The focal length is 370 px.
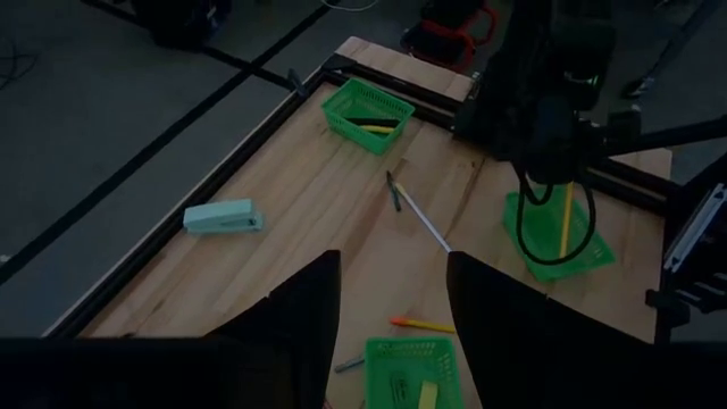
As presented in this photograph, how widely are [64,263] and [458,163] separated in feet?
5.235

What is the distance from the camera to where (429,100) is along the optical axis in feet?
2.587

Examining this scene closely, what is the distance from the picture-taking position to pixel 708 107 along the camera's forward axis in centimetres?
204.2

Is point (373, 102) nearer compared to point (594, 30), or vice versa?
point (594, 30)

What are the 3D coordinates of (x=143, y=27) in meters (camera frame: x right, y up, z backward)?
(-1.420, 1.151, -2.326)

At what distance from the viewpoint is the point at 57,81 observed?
2.018m

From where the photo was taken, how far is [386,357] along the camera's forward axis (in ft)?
1.627

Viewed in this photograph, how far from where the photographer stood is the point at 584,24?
1.208 feet

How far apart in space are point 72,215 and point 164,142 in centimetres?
50.7

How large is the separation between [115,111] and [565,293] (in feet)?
7.239

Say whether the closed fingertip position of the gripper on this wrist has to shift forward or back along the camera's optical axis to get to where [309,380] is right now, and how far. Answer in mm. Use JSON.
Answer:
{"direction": "back", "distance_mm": 39}

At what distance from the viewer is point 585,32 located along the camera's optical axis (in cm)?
36.7

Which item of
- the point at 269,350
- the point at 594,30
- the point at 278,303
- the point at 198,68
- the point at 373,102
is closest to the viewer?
the point at 269,350

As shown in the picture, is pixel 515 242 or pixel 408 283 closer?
pixel 408 283

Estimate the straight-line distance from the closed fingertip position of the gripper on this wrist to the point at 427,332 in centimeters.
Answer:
45.6

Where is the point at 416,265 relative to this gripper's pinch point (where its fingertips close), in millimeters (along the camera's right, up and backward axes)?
(70, -72, -477)

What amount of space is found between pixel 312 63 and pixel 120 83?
1080 millimetres

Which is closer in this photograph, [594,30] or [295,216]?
[594,30]

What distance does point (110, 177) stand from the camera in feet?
5.534

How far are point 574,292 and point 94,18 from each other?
3.050 m

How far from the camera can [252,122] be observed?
6.323ft

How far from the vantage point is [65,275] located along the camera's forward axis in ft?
4.670

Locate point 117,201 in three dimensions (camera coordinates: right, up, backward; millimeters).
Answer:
(-1101, 28, -1617)

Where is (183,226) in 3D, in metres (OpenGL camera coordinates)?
(-0.302, -0.031, -0.606)

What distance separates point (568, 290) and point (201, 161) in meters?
1.656

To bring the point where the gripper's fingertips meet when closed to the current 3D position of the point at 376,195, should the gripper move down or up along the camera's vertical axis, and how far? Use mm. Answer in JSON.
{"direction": "up", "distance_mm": 40}

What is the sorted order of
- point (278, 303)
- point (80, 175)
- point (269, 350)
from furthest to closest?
point (80, 175)
point (278, 303)
point (269, 350)
